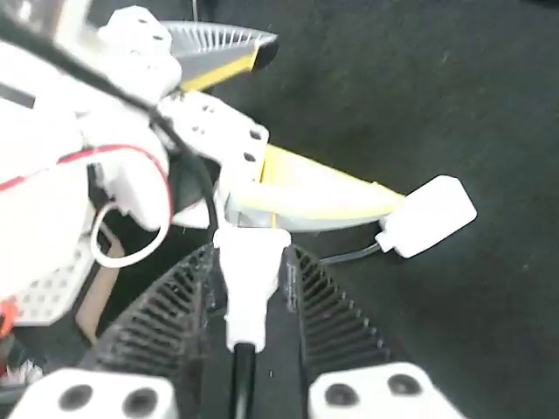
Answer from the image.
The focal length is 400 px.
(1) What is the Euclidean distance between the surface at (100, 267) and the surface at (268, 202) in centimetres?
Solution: 16
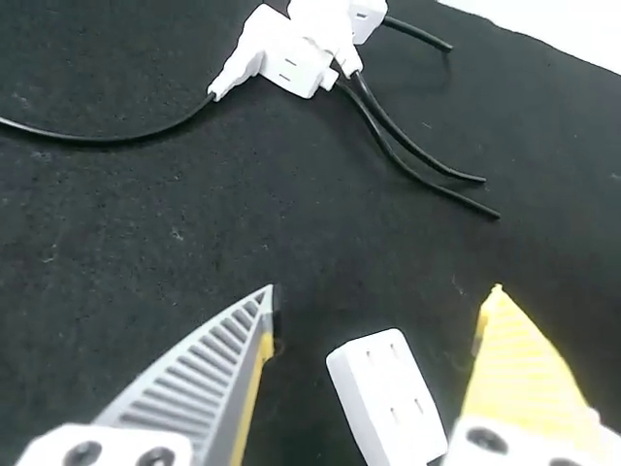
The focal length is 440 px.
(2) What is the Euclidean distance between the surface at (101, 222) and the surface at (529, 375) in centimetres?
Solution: 16
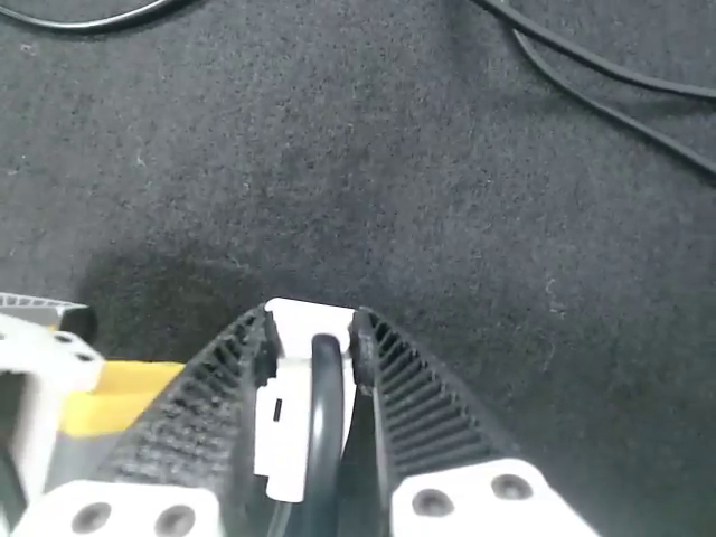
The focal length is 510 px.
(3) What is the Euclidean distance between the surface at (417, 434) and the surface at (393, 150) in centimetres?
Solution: 10
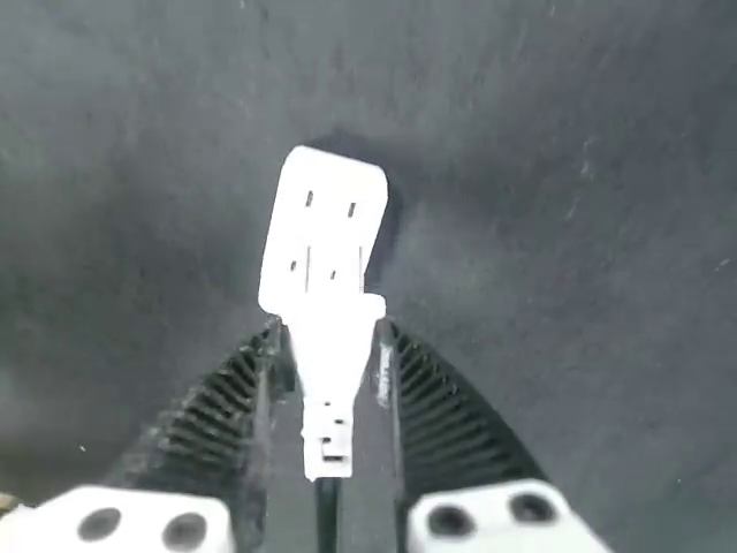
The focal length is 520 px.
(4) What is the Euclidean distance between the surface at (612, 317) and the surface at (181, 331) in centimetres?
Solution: 15
